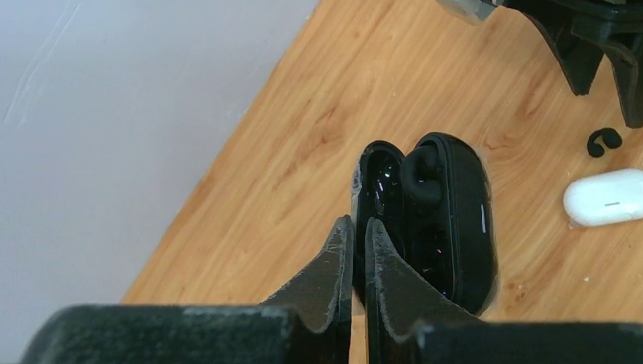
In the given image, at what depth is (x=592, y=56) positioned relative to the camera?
0.291m

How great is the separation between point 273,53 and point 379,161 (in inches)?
19.09

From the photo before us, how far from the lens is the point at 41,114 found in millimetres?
475

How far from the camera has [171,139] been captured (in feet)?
1.891

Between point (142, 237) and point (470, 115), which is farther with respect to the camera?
point (142, 237)

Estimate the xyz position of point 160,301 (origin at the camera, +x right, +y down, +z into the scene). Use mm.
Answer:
(-219, 162, 610)

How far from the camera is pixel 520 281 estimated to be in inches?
13.68

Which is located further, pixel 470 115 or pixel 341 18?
pixel 341 18

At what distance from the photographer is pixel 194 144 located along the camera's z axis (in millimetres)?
600

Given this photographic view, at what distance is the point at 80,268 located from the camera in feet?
1.950

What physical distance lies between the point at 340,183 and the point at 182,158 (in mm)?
240

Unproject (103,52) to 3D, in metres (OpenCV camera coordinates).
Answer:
(-0.231, -0.139, 0.478)

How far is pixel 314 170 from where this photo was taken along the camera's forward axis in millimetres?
517

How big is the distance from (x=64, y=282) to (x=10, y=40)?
312mm

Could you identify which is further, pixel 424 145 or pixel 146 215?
pixel 146 215

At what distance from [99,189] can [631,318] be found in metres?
0.572

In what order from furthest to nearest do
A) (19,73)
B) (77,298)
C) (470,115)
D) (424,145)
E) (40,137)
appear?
(77,298) > (40,137) > (19,73) > (470,115) > (424,145)

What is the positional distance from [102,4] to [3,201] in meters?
0.240

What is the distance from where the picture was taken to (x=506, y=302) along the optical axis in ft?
1.146

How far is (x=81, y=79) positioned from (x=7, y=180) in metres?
0.133

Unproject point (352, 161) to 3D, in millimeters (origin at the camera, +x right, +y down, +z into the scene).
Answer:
(36, -24, 487)

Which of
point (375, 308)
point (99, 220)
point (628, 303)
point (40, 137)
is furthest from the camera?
point (99, 220)

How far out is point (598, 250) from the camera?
32.0 centimetres
